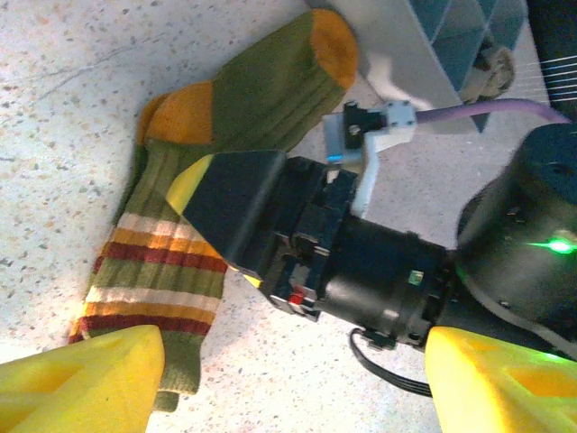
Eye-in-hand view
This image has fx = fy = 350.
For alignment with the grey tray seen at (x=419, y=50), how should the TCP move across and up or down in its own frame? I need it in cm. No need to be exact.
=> right: 10 centimetres, up: 6 centimetres
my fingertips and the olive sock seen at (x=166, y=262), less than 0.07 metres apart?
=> no
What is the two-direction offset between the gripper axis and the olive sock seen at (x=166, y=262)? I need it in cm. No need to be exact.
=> left: 8 centimetres, down: 5 centimetres
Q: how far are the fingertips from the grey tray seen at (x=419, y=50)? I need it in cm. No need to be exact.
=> 26 centimetres
